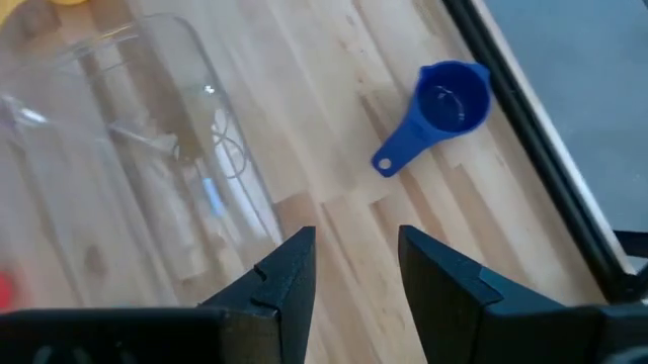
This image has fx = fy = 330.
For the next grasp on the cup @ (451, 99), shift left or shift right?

The answer is right.

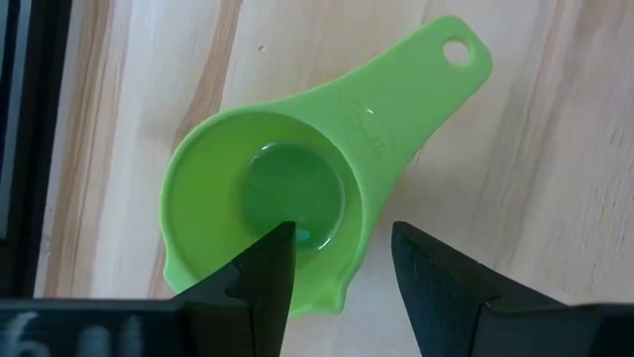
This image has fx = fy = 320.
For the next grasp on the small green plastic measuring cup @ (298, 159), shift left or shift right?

The answer is left.

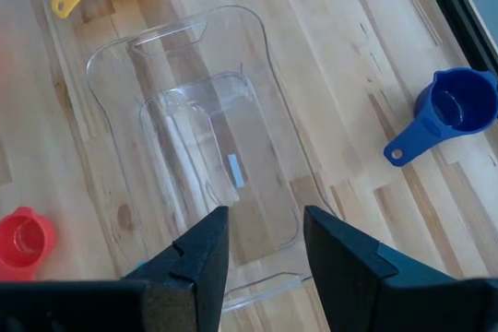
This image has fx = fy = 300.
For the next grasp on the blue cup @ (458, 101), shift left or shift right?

The answer is right.

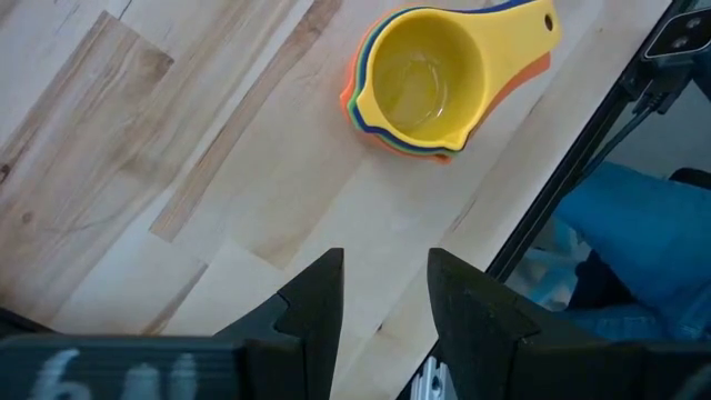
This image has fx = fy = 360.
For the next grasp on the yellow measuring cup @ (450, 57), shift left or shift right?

The answer is right.

